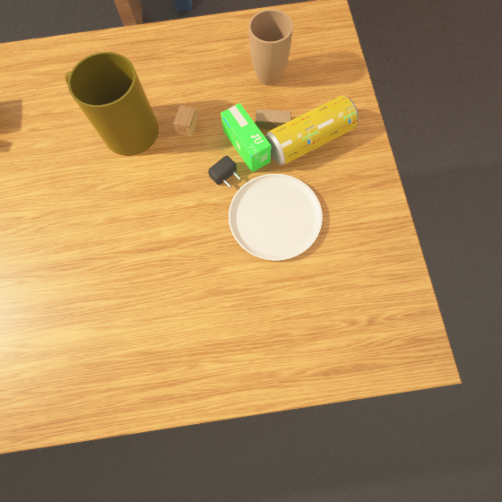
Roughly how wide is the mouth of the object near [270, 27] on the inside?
5.7 centimetres
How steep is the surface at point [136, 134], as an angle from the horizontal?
90 deg
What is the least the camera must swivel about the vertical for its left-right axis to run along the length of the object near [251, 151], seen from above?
59 deg
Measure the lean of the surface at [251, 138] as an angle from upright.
90 deg
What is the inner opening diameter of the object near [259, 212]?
13.1 centimetres
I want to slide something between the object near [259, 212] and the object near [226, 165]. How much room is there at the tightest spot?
0.9 centimetres
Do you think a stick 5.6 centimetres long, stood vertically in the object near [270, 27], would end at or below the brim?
Yep
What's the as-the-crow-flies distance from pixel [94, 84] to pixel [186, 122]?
13.9 centimetres
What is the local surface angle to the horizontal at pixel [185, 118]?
1 deg
